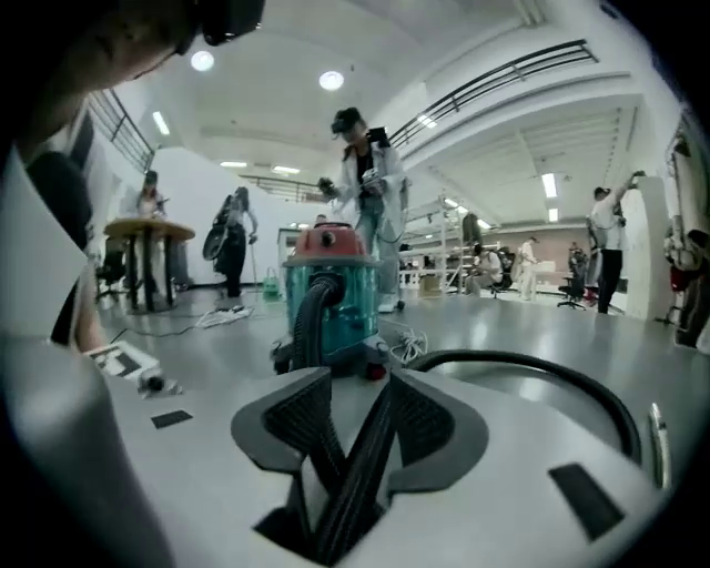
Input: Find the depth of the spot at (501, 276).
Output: Roughly 2.50 m
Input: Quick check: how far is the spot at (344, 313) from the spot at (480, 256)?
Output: Roughly 3.29 m
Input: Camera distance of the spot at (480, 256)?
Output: Roughly 2.70 m
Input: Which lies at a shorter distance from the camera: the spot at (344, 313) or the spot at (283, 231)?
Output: The spot at (344, 313)
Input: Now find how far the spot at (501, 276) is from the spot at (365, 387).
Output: Roughly 3.35 m
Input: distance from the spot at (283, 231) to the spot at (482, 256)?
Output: Roughly 3.24 m
